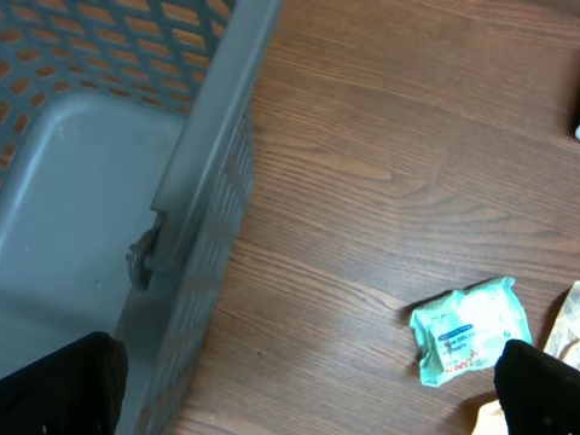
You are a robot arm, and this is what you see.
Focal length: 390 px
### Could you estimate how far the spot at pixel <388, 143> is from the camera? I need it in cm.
41.9 centimetres.

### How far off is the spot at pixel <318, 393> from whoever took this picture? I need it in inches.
14.9 inches.

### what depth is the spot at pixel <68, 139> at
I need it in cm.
40.9 centimetres.

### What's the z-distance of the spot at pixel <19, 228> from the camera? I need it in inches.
15.5 inches.

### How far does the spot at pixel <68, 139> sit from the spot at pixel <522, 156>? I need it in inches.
18.8 inches.

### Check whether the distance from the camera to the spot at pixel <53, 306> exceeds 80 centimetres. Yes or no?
No.

